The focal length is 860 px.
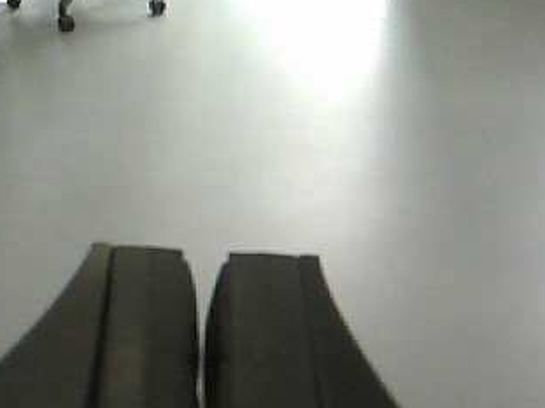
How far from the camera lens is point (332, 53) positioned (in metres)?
2.778

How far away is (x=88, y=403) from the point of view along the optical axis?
3.36 inches

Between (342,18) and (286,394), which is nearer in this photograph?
(286,394)

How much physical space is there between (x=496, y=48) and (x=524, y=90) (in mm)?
323

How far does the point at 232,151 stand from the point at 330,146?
252 millimetres

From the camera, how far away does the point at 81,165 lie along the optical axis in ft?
7.138

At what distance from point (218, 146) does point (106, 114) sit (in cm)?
38.4

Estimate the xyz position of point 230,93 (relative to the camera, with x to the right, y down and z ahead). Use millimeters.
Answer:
(-124, -324, 2538)

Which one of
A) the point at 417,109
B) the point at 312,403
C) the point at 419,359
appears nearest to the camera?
the point at 312,403

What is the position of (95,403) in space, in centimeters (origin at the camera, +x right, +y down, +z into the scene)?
(-1.7, 2.0, 8.6)

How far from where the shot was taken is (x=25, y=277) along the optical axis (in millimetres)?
1768

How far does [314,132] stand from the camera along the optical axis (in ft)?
7.605

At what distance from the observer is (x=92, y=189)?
2071 mm

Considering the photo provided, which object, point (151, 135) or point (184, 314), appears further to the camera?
point (151, 135)

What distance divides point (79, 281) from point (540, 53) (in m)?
2.803

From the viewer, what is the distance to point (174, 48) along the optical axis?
285.5 cm

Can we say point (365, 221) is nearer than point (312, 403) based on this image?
No

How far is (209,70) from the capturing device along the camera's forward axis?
8.808 ft

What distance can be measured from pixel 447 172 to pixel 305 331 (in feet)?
6.797

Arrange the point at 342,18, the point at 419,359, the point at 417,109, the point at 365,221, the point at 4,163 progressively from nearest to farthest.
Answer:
the point at 419,359, the point at 365,221, the point at 4,163, the point at 417,109, the point at 342,18

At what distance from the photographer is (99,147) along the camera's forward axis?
88.62 inches

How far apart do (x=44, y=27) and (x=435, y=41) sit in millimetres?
1374

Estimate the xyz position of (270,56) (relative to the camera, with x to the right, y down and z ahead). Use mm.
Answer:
(-6, -470, 2759)
